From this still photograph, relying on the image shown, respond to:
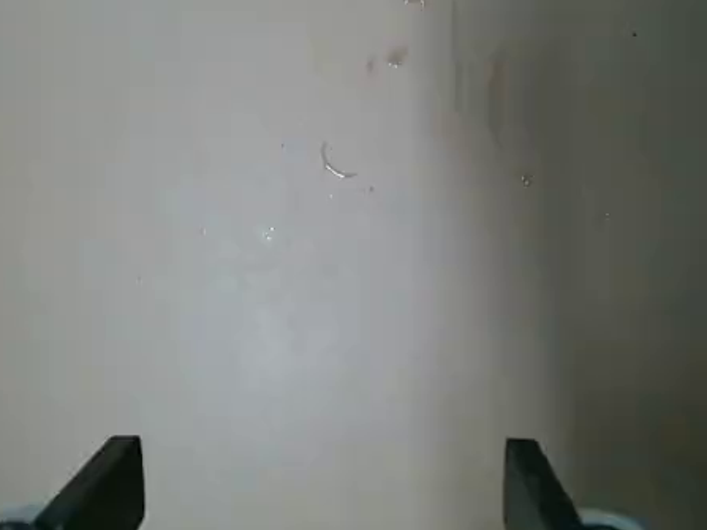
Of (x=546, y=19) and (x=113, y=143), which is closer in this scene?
(x=546, y=19)

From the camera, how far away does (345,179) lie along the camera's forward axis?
1.733 ft

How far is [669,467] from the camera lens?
56.8 cm

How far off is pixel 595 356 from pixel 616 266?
0.276 ft

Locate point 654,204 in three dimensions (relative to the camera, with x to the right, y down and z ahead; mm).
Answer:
(255, -51, 514)

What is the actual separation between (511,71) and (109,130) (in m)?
0.347

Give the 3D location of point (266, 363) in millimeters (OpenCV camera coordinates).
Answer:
(-81, 91, 574)

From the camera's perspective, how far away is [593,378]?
554mm

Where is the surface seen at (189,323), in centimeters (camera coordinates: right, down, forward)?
(-15.2, 5.4, 57.0)

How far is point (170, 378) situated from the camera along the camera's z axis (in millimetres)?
584

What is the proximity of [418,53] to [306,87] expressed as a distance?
0.097 m

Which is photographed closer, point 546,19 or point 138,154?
point 546,19

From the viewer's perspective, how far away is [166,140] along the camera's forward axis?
20.94 inches

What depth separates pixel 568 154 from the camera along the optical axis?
0.509 metres

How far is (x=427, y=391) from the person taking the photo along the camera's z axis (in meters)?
0.569

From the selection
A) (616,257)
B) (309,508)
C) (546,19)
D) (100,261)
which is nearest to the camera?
(546,19)

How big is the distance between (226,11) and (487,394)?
40.5cm

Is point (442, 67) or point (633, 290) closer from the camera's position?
point (442, 67)

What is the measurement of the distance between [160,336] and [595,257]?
1.308ft

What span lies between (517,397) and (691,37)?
338 mm

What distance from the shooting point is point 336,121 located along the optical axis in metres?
0.517

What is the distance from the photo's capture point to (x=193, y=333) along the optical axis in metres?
0.572

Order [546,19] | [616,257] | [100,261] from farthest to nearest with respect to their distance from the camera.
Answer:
1. [100,261]
2. [616,257]
3. [546,19]
